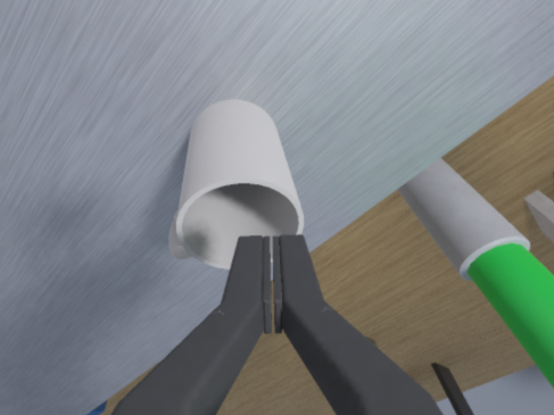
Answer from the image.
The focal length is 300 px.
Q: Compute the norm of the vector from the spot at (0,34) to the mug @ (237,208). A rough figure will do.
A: Around 18 cm.
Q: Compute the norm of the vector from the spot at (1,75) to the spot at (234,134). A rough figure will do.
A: Around 16 cm.
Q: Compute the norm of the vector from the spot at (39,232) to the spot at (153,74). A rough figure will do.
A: Around 20 cm.
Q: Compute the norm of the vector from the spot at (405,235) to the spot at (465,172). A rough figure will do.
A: Around 41 cm.
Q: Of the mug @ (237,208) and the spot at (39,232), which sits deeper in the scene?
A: The spot at (39,232).
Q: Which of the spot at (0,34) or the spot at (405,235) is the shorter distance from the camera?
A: The spot at (0,34).
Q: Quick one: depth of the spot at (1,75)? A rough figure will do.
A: Around 19 cm.
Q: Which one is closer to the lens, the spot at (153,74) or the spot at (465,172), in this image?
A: The spot at (153,74).
